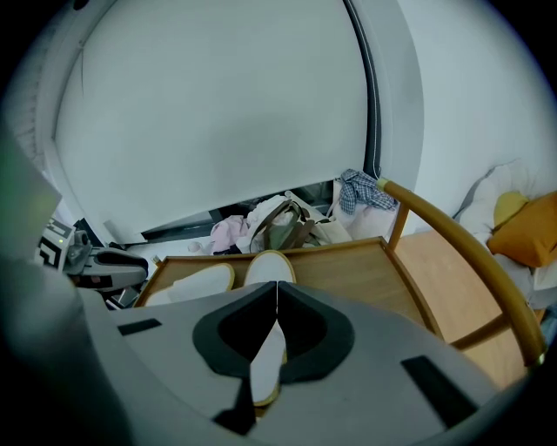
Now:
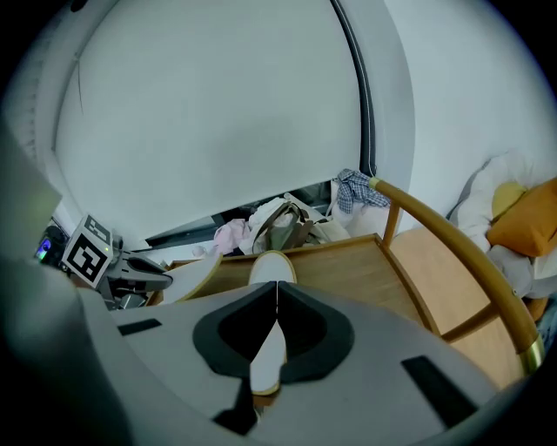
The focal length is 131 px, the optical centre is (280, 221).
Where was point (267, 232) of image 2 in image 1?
[266, 230]
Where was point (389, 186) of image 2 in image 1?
[399, 188]
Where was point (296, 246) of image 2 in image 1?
[295, 245]
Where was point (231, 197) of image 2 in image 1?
[230, 192]
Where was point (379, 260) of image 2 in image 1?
[383, 264]
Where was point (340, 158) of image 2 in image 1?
[344, 158]
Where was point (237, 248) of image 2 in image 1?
[234, 246]
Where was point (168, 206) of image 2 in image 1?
[165, 199]
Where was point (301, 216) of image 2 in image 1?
[302, 215]
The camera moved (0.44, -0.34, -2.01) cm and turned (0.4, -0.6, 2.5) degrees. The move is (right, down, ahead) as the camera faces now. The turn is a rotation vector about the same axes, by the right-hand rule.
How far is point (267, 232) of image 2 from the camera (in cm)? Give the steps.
In image 1: (266, 230)
Lens distortion: small
Corrected for the turn = (266, 230) rotated by (-0.4, 0.6, -2.5) degrees = (268, 231)
Parallax in x = 268 - 267 = 1 px, too small to triangulate
Depth ~ 57.0 cm
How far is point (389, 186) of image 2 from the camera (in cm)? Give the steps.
In image 1: (399, 188)
Lens distortion: too large to triangulate
Depth ~ 20.6 cm
